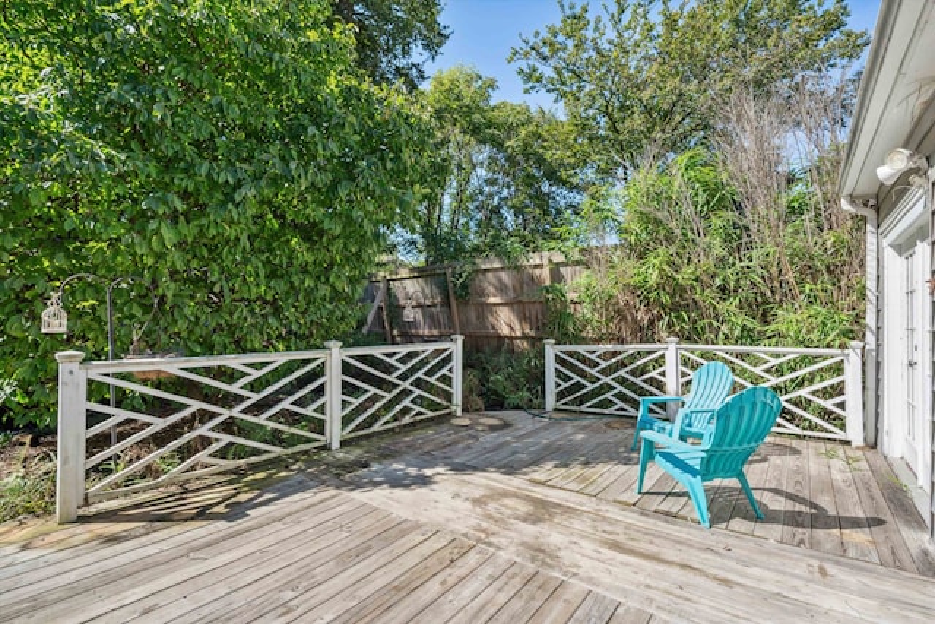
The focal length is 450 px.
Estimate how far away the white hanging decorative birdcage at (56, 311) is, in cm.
269.3
